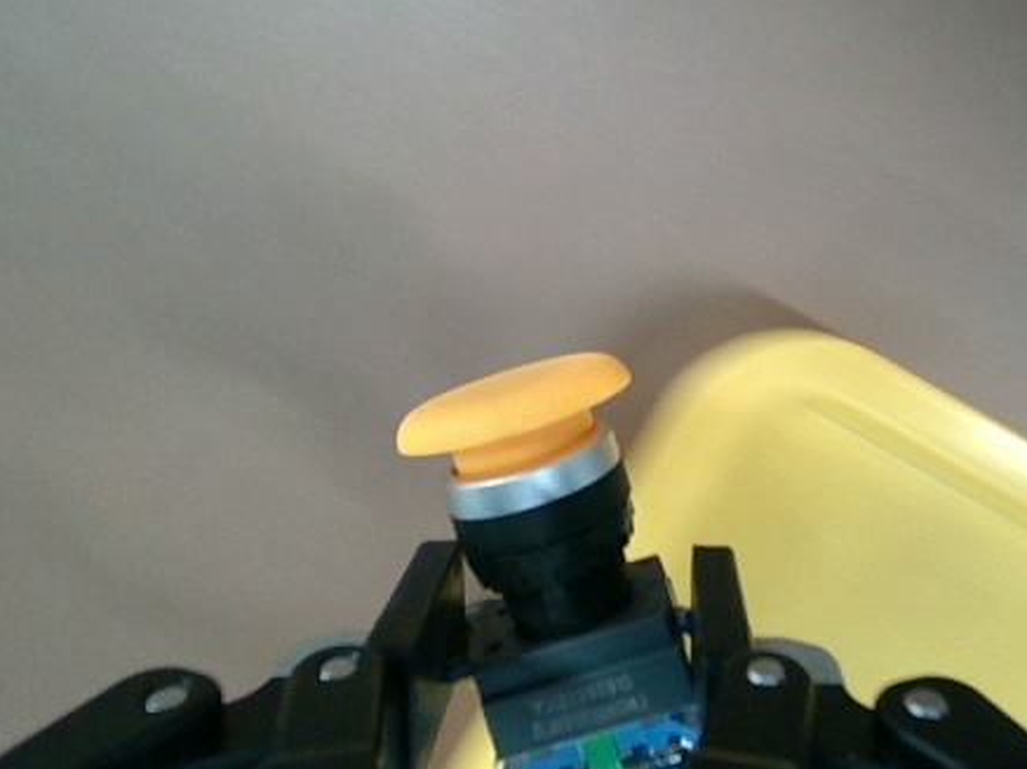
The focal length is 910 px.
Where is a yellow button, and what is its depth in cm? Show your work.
Position in the image: (506, 424)
Edges: (411, 456), (625, 384)
Size in pixels = sqrt((625 - 411)^2 + (456 - 384)^2) = 226 px
Actual size: about 3.6 cm
Depth = focal length * actual size / size in pixels = 910 * 3.6 / 226 = 14.5 cm
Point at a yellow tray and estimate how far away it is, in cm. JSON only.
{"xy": [908, 537], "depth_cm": 25.2}
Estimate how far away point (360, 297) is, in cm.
24.7
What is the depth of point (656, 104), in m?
0.242
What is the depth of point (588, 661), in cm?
14.1
